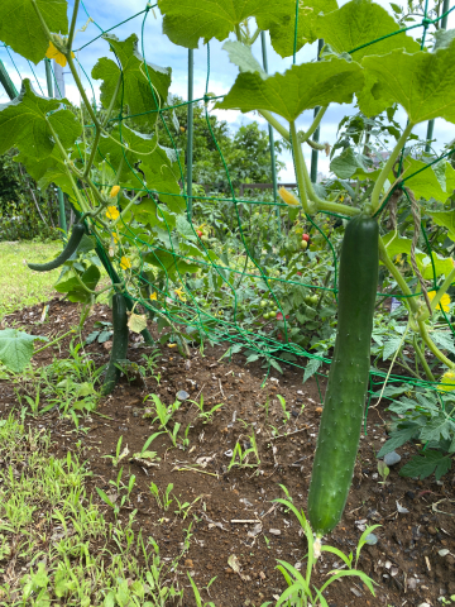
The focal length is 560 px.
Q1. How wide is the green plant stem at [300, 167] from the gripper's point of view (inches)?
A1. Around 0.3 inches.

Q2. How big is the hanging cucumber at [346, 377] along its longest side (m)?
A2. Around 0.258 meters.

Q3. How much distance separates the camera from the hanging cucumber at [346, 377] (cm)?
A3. Around 43.9 centimeters.

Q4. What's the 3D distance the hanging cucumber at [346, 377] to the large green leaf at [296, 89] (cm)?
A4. Around 21.8 centimeters.

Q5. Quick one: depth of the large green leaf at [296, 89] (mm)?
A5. Around 376 millimeters.

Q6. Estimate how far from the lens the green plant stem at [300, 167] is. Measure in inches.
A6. Around 16.6 inches.

